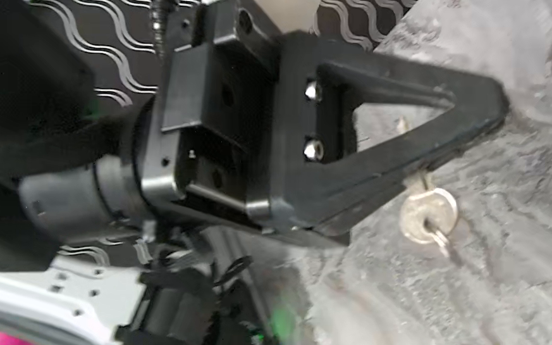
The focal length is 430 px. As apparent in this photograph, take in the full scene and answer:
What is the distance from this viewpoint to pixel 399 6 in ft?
2.354

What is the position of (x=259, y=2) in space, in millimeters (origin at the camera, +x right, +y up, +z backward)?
(-6, 68, -179)

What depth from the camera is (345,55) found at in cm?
14.8

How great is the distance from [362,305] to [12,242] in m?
0.315

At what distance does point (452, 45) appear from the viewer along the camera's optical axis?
53.1 centimetres

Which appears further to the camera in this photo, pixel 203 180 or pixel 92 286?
pixel 92 286

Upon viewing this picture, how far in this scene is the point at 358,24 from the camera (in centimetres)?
70.7

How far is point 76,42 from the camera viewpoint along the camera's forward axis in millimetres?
590

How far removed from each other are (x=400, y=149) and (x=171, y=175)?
7.0 cm

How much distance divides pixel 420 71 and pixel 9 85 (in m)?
0.139

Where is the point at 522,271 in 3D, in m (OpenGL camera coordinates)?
(0.204, -0.076, -0.328)

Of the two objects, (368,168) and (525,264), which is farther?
(525,264)

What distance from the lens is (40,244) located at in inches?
8.34

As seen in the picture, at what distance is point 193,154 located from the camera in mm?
134

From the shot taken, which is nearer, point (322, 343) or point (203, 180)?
point (203, 180)

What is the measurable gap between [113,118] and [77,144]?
0.060 feet

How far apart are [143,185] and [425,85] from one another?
9.4cm

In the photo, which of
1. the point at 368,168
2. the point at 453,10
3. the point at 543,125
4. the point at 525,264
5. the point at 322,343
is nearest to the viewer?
the point at 368,168

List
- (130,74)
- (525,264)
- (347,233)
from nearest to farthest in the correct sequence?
(347,233)
(525,264)
(130,74)

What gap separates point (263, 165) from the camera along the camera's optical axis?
5.72 inches

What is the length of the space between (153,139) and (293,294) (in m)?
0.404

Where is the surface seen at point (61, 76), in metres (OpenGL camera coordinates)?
(-0.078, 0.034, -0.170)

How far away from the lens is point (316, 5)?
0.199 metres
